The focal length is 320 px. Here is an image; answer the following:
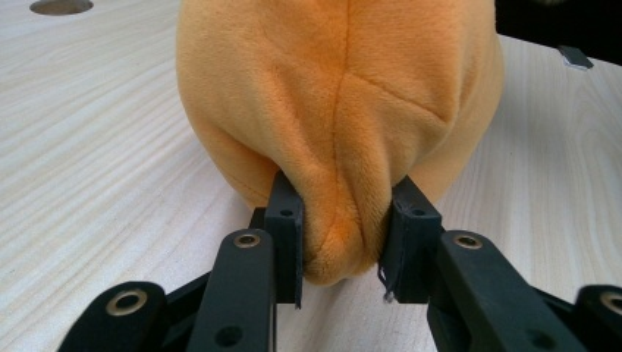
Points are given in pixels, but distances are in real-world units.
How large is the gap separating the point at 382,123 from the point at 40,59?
268 mm

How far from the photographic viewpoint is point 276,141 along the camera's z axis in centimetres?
7.8

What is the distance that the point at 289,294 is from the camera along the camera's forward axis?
8.0 centimetres

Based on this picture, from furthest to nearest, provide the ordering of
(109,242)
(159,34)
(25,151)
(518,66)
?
(518,66) → (159,34) → (25,151) → (109,242)

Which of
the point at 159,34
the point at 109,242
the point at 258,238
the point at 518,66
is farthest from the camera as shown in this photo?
the point at 518,66

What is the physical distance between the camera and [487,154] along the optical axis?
20.3 cm

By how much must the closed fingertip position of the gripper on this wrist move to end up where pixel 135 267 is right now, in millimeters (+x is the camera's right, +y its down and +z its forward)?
(-79, 29, 12)

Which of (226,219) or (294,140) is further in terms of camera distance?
(226,219)

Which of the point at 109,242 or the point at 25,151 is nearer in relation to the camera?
the point at 109,242

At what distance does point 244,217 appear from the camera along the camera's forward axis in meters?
0.148

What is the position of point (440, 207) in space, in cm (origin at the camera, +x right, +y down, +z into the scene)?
(6.8, 1.6, 16.6)

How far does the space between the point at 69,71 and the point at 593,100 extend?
41.5cm

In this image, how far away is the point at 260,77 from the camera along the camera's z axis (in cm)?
7.2

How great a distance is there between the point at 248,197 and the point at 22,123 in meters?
0.160

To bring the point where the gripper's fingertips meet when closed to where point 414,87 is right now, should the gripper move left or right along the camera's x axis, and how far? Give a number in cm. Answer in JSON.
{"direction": "right", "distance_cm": 1.8}

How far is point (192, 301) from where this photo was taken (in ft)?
0.215

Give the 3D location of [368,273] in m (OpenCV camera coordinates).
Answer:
(0.024, 0.041, 0.134)

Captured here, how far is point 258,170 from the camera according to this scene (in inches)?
3.76

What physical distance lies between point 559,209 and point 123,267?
218 mm

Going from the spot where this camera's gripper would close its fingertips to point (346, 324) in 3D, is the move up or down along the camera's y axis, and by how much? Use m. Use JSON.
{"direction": "down", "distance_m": 0.048}

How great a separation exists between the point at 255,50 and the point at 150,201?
107mm

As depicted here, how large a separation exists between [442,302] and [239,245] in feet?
0.151

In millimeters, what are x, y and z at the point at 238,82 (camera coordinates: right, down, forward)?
(-17, -22, 75)

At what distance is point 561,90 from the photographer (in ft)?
0.921

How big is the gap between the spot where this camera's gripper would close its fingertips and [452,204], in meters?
0.086

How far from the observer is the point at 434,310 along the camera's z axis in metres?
0.072

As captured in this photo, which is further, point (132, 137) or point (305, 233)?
point (132, 137)
